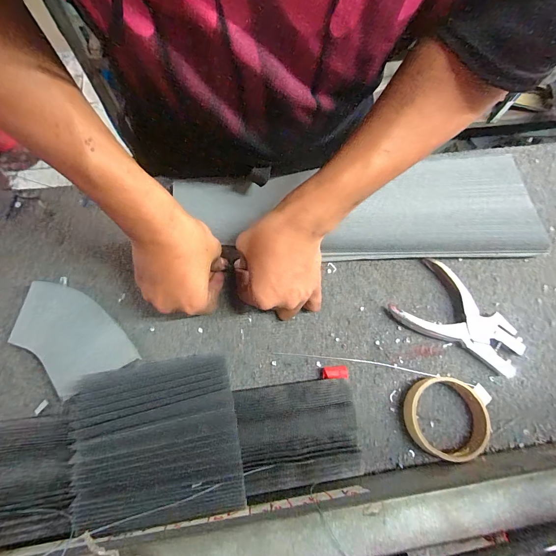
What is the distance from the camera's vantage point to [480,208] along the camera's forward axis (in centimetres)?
43.6

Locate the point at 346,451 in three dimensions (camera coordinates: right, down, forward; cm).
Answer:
(6.8, 17.3, 31.5)

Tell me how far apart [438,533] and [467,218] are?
358 millimetres

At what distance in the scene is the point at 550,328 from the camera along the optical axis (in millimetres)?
397

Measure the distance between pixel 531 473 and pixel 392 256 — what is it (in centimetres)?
25.5

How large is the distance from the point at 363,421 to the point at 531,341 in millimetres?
236

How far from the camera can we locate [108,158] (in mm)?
251

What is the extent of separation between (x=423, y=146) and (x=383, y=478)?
13.18 inches

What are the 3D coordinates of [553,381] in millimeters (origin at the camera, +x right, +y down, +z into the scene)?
(329, 124, 375)

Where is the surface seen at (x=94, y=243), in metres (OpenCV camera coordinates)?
(-0.246, -0.046, 0.421)

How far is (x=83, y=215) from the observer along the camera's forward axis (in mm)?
434

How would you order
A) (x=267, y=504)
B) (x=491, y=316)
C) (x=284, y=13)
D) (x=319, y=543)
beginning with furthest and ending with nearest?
(x=491, y=316) > (x=267, y=504) > (x=319, y=543) > (x=284, y=13)

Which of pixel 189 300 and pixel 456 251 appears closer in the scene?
pixel 189 300

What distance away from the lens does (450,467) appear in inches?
12.86

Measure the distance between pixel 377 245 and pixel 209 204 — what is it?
0.231 meters

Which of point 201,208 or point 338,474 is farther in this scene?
point 201,208

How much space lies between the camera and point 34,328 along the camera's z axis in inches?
14.31

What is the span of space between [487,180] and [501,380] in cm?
27.8

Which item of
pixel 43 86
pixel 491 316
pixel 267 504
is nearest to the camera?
pixel 43 86

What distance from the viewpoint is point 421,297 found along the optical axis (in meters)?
0.414

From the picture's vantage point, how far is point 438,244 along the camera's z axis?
1.341ft

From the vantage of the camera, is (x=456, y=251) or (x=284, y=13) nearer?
(x=284, y=13)

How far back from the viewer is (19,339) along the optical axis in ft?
1.174
